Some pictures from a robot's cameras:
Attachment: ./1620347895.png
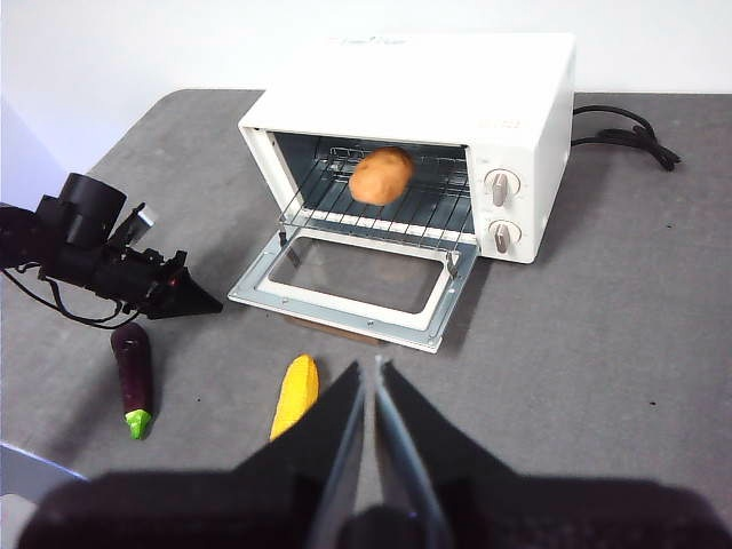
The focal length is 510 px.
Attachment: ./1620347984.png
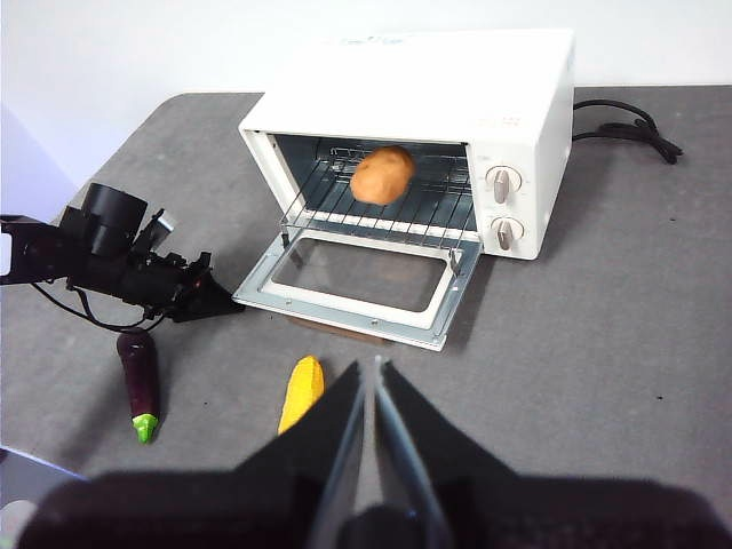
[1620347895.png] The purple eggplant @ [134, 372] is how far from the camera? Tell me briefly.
Estimated at 0.645 m.
